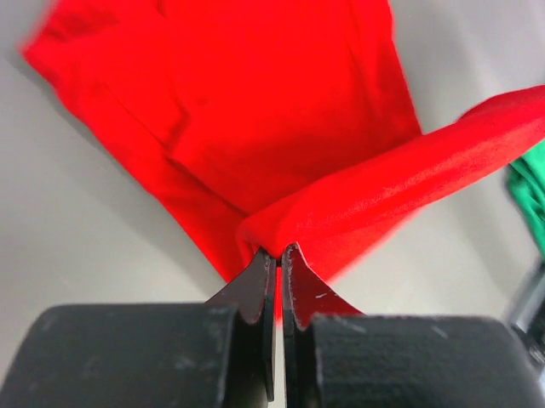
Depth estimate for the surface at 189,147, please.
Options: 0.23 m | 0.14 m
0.23 m
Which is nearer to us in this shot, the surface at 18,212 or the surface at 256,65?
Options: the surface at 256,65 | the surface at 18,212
the surface at 18,212
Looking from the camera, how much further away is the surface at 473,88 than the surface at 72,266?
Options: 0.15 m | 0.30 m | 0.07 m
0.15 m
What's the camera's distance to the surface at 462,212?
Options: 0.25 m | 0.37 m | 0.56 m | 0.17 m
0.37 m
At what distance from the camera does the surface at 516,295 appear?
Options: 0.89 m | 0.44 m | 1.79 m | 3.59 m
0.44 m
